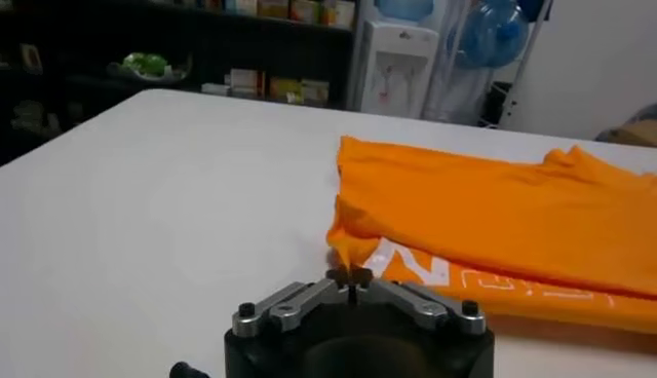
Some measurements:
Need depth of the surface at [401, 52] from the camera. About 1.5 meters
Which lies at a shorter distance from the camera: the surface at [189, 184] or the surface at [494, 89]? The surface at [189, 184]
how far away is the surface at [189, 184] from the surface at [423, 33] About 1.4 meters
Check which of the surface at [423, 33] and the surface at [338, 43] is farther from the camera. The surface at [338, 43]
